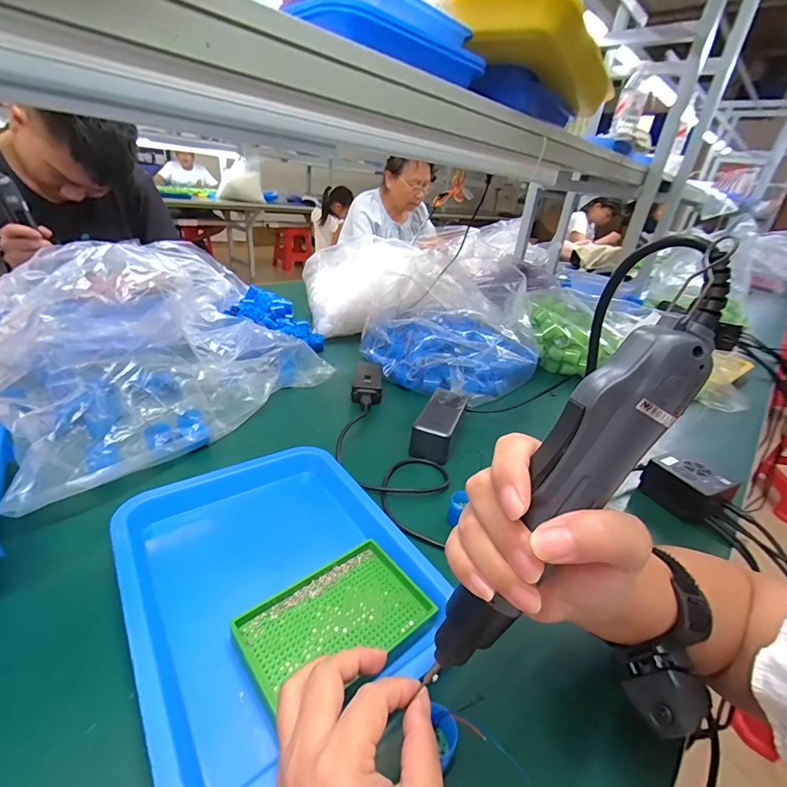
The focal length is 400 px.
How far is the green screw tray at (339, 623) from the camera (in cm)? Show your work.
Opposite edges: (250, 672), (411, 578)
True size parallel to the image plane ≈ 14.8 cm
Size in the image = √((411 - 250)² + (672 - 578)²) = 186 px
Distance from the camera = focal length × true size / size in the image = 400 × 14.8 / 186 = 31.8 cm
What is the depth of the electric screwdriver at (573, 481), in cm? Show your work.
Opposite edges: (703, 324), (434, 656)
True size parallel to the image plane ≈ 20.8 cm
Size in the image = √((703 - 434)² + (656 - 324)²) = 427 px
Distance from the camera = focal length × true size / size in the image = 400 × 20.8 / 427 = 19.5 cm
